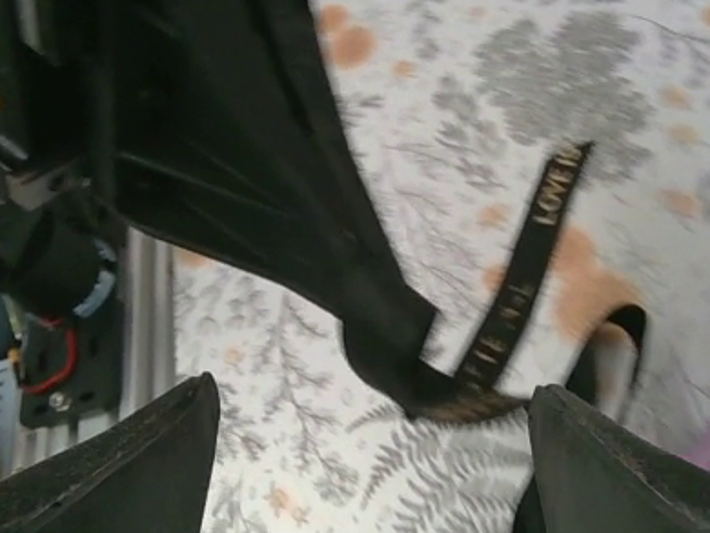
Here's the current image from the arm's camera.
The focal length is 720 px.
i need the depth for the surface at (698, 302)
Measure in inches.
Roughly 14.1 inches.
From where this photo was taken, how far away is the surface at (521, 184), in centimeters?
Roughly 43.1 centimeters.
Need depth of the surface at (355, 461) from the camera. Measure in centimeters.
I'd estimate 37.9 centimeters.
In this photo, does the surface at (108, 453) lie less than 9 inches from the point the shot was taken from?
yes
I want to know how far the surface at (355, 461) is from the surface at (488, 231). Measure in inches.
Somewhere around 6.0 inches.
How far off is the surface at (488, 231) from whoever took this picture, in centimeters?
It's 42.2 centimeters away.
